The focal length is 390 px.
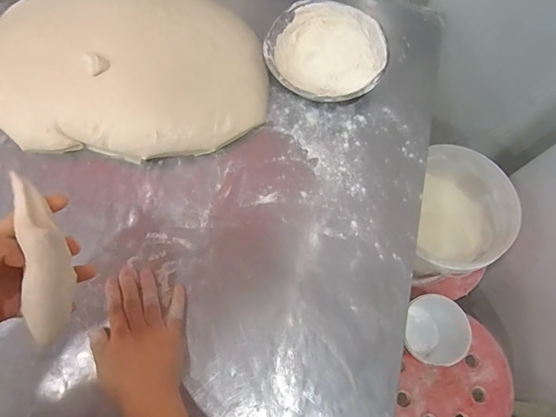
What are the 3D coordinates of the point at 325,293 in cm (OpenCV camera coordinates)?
(6.1, 11.0, 50.8)

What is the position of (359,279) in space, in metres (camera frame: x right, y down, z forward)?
(0.105, 0.092, 0.516)

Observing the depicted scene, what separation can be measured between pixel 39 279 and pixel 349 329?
0.347 metres

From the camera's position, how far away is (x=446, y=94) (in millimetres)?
867

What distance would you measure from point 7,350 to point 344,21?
0.633 metres

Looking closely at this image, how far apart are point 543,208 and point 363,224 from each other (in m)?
0.518

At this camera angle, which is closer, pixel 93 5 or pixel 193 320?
pixel 193 320

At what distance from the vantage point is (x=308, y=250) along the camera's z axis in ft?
1.725

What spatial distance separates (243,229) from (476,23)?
58.5 centimetres

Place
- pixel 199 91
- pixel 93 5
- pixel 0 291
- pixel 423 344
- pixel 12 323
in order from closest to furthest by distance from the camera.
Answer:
1. pixel 0 291
2. pixel 12 323
3. pixel 199 91
4. pixel 93 5
5. pixel 423 344

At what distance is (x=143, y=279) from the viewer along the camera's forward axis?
0.485 meters

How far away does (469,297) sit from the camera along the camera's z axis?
1032 millimetres

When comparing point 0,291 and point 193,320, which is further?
point 193,320

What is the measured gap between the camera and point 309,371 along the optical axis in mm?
477

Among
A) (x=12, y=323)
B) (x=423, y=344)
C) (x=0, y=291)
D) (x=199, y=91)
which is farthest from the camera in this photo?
(x=423, y=344)

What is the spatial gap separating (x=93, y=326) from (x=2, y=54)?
1.388 feet

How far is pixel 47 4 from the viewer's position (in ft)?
1.995

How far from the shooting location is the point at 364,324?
1.631 feet

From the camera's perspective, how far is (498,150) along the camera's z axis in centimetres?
101.1

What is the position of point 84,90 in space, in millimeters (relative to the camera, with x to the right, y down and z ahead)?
(-260, -158, 523)

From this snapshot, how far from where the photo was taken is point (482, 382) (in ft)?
2.664

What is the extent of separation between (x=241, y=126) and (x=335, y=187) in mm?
158

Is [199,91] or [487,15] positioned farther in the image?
[487,15]
